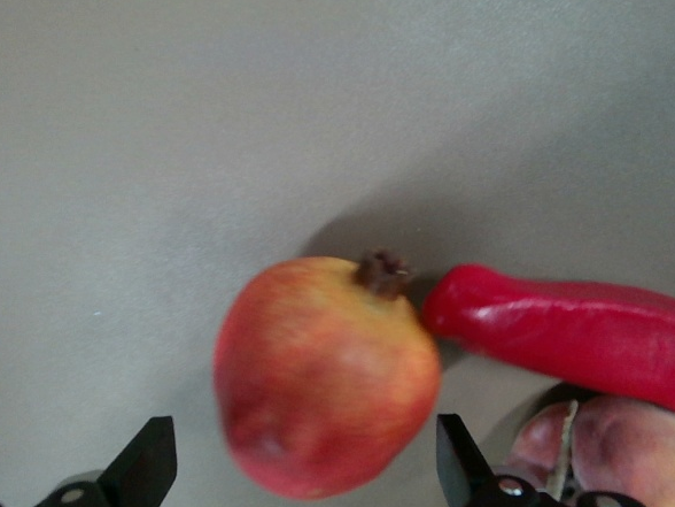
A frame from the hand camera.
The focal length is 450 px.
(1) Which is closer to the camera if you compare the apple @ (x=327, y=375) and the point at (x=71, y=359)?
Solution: The apple @ (x=327, y=375)
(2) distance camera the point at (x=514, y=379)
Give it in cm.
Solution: 18.4 centimetres
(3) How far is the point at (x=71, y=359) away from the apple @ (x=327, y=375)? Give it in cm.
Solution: 15.4 centimetres
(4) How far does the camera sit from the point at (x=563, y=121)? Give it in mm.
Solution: 155 millimetres
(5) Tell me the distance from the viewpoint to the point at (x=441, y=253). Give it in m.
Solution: 0.174 metres
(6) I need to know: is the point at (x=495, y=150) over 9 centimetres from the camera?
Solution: Yes
